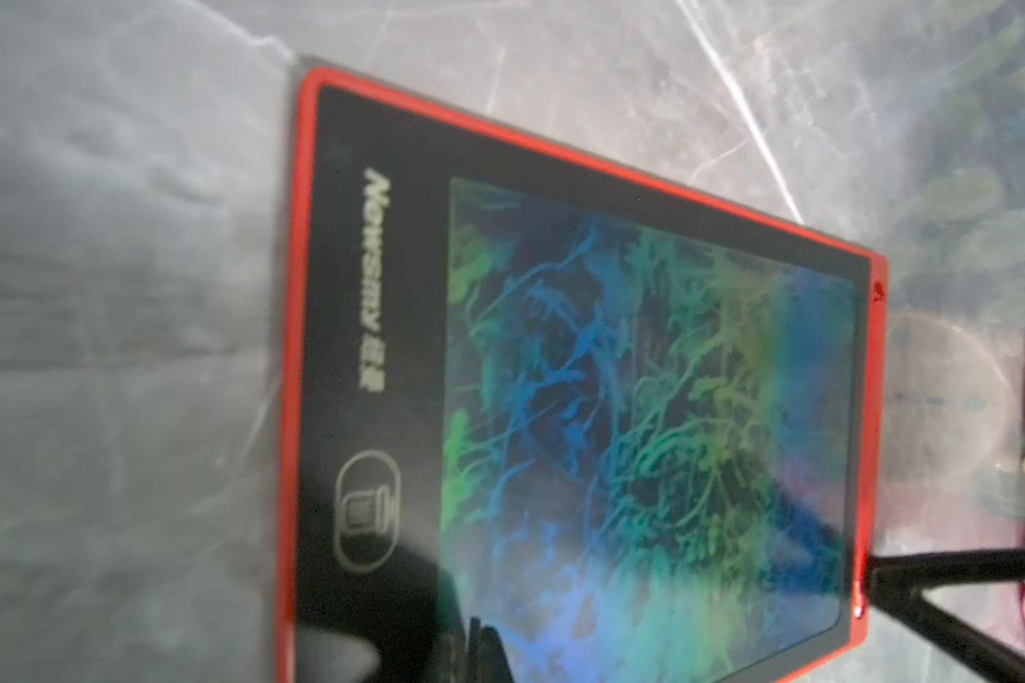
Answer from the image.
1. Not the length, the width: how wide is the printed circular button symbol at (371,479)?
1.2 cm
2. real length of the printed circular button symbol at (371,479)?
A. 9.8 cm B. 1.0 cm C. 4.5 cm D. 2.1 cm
D. 2.1 cm
